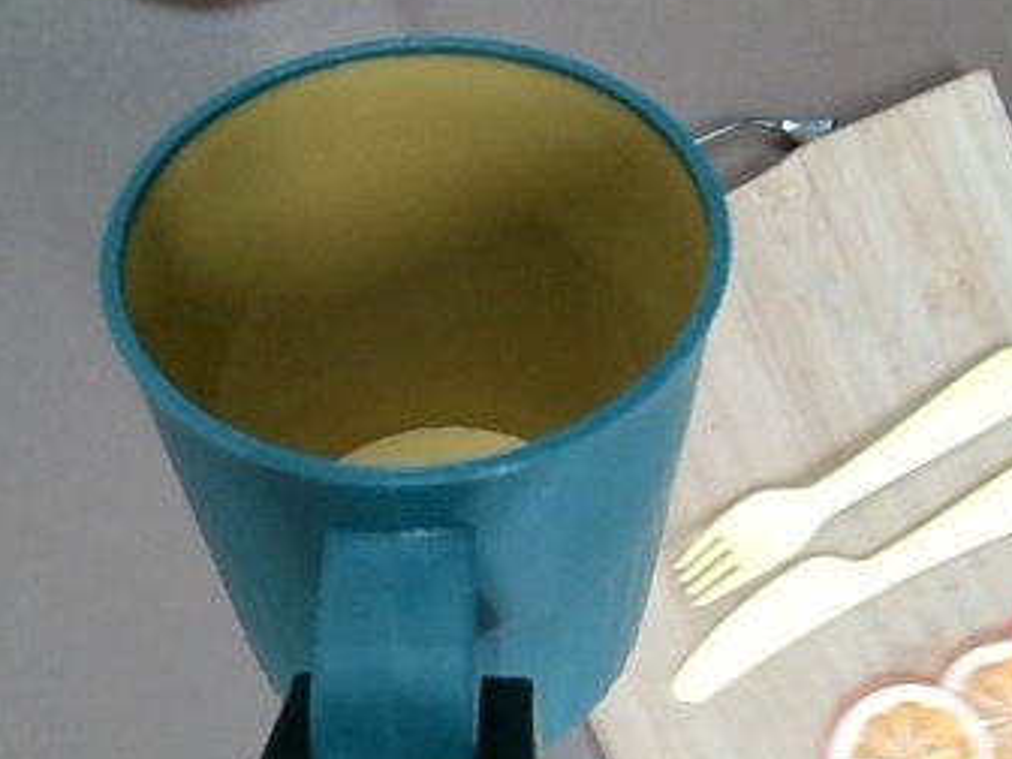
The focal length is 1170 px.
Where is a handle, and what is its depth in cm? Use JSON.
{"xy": [1004, 381], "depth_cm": 43.0}
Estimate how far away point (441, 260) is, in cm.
21.4
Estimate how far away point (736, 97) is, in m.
0.446
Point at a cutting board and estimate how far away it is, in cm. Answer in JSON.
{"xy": [899, 248], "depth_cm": 43.4}
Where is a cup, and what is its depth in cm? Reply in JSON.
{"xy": [417, 275], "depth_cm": 21.6}
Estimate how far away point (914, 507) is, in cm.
42.5
